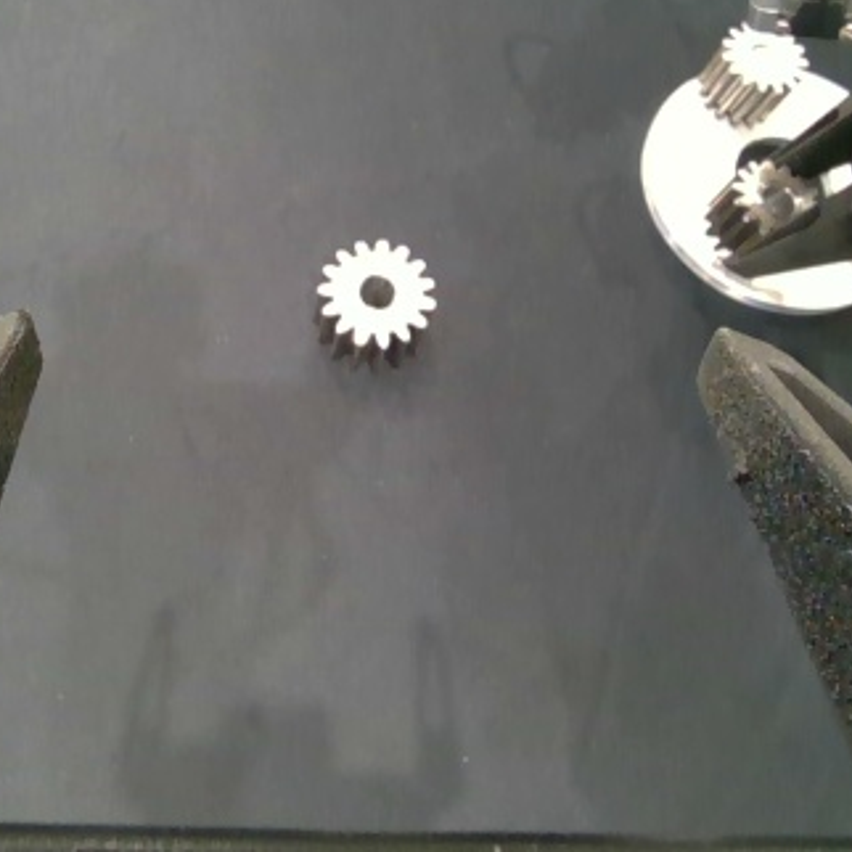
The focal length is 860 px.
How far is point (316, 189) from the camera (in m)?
0.419
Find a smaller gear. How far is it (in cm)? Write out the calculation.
Location: (371, 295)
Edge pixels: (318, 304), (435, 304)
Size in the image = 435 - 318 = 117 px
Actual size ≈ 5.0 cm
Depth = focal length * actual size / size in the image = 860 * 5.0 / 117 = 36.8 cm
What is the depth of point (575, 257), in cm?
41.4
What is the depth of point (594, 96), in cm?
44.5
